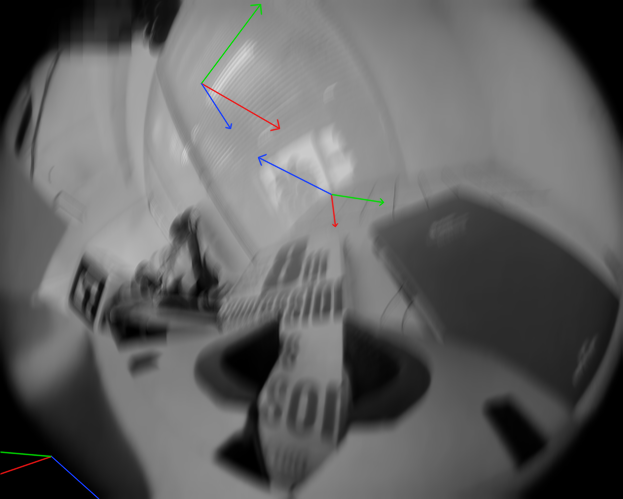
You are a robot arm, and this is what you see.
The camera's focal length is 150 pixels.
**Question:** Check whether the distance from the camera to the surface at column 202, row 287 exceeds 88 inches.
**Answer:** no

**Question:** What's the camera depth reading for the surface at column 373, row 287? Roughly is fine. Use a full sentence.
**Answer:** The surface at column 373, row 287 sits 6 inches from the camera.

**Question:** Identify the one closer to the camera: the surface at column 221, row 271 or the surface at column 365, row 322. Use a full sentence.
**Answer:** Of the surface at column 221, row 271 and the surface at column 365, row 322, the camera is closer to the surface at column 365, row 322.

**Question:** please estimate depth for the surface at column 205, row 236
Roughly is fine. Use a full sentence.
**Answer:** The camera is separated from the surface at column 205, row 236 by 57 inches.

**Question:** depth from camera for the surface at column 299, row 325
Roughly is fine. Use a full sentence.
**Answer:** From the lens, the surface at column 299, row 325 is about 4 inches away.

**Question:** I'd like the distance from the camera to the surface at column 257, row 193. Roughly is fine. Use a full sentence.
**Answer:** The depth of the surface at column 257, row 193 is 28 inches.

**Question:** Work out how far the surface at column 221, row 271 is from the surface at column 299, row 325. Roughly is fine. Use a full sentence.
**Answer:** The surface at column 221, row 271 and the surface at column 299, row 325 are 89 inches apart.

